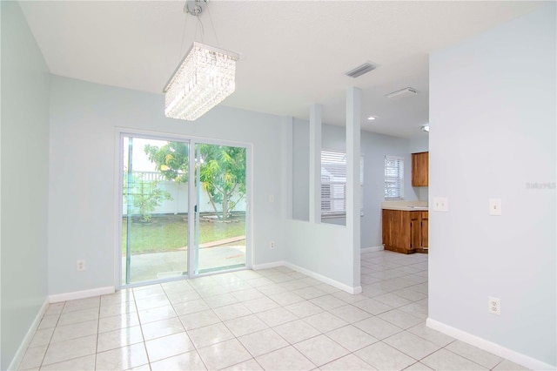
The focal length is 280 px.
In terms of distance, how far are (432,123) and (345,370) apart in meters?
2.19

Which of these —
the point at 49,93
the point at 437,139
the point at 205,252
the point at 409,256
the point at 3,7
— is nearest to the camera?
the point at 3,7

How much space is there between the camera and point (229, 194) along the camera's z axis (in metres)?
4.36

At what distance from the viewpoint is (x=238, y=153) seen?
445cm

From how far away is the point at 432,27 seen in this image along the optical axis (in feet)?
7.17

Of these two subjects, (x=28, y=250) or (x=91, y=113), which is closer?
(x=28, y=250)

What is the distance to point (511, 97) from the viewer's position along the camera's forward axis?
209 centimetres

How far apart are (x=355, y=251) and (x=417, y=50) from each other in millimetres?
2285

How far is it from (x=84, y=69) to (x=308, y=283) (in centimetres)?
368

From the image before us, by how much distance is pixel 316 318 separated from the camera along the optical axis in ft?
9.07

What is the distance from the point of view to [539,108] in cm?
196

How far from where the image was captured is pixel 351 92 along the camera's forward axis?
11.5 feet

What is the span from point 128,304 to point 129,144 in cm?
196

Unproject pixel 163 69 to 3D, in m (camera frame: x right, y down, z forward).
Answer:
(-1.24, -1.25, 2.99)

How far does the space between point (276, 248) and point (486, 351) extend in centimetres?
303

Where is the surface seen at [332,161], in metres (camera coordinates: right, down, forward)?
(1.07, -0.48, 5.57)

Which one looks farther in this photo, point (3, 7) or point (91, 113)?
point (91, 113)

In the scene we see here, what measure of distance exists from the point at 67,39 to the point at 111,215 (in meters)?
1.96

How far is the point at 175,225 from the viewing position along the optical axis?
394 cm

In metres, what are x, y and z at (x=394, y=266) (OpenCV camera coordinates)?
(1.97, 1.38, 4.73)

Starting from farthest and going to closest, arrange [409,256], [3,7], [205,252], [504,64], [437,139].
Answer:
1. [409,256]
2. [205,252]
3. [437,139]
4. [504,64]
5. [3,7]

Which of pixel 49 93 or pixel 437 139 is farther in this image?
pixel 49 93

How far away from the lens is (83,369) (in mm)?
1972
